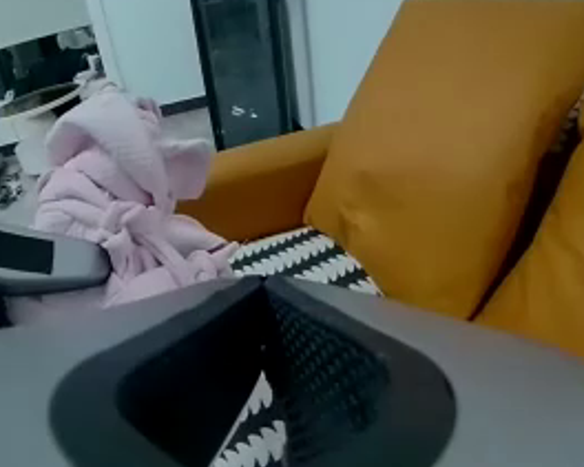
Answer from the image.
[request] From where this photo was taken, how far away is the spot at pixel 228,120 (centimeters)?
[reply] Roughly 150.0 centimeters.
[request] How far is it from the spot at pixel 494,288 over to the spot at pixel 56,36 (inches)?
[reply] About 105.7 inches apart.
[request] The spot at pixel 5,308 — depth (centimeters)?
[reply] Its depth is about 16.1 centimeters.
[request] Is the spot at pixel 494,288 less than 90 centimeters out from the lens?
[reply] Yes
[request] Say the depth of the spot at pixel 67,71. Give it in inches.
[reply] About 74.6 inches from the camera.
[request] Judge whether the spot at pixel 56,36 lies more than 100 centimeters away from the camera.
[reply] Yes
